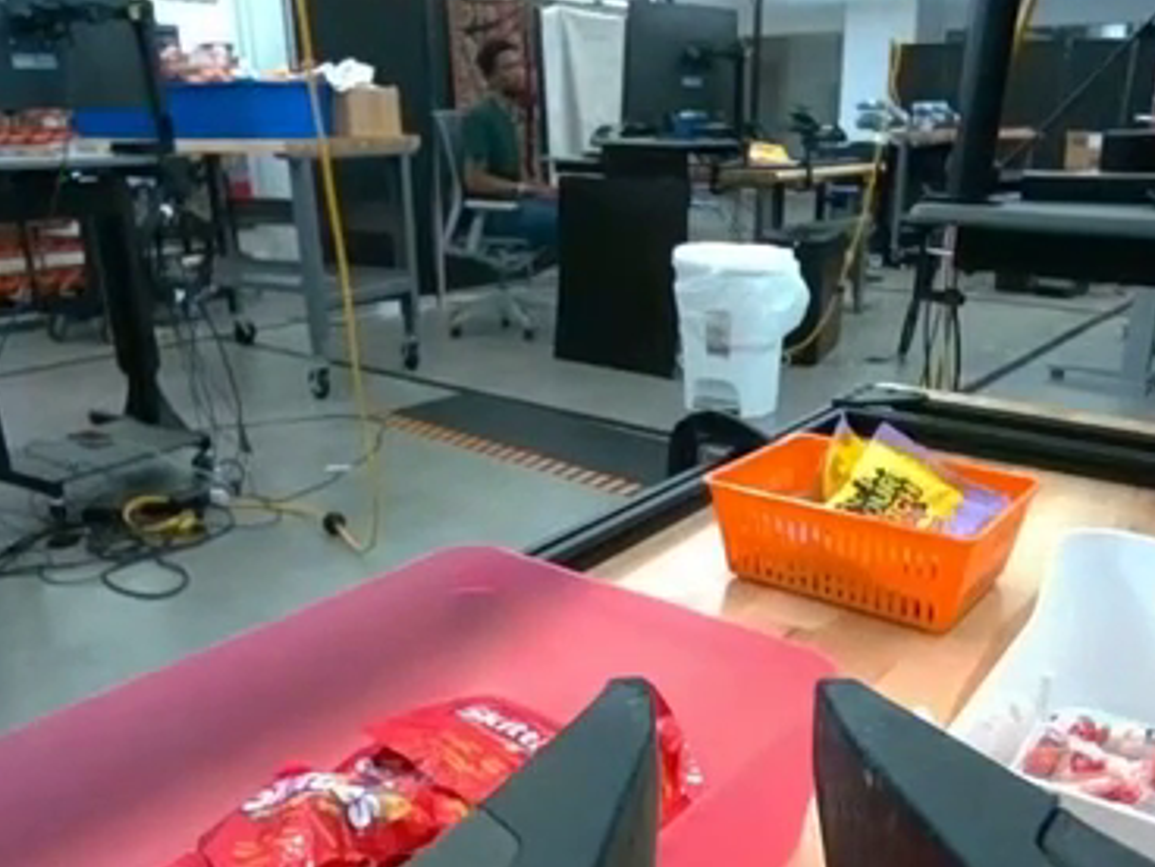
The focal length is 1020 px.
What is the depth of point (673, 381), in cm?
438.0
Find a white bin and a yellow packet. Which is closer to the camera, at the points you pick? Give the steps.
White bin: at (739, 281), depth ≈ 375.5 cm
Yellow packet: at (899, 491), depth ≈ 52.1 cm
Comparison: 52.1 < 375.5
Closer: yellow packet
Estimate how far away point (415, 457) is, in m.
3.475
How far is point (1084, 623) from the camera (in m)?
0.416
